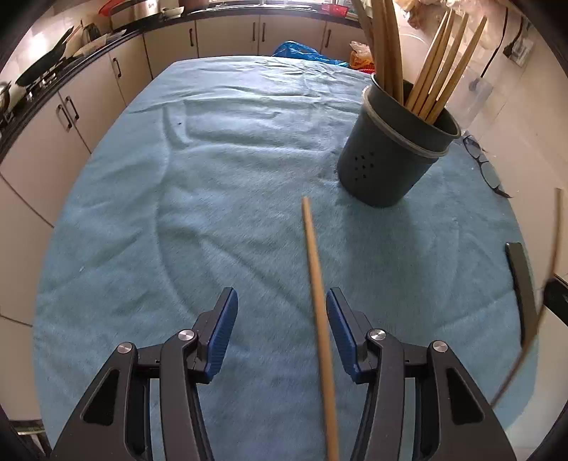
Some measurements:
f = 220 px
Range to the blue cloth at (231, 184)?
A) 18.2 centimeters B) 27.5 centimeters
A)
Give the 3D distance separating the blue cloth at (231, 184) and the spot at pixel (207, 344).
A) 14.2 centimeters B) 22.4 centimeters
A)
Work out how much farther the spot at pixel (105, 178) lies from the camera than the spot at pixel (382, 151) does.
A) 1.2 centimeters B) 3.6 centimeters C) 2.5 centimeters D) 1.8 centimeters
B)
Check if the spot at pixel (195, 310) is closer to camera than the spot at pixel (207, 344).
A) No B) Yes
A)
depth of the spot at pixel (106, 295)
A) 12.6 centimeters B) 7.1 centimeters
A)
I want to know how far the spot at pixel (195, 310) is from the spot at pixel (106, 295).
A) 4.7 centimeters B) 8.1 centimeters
B)
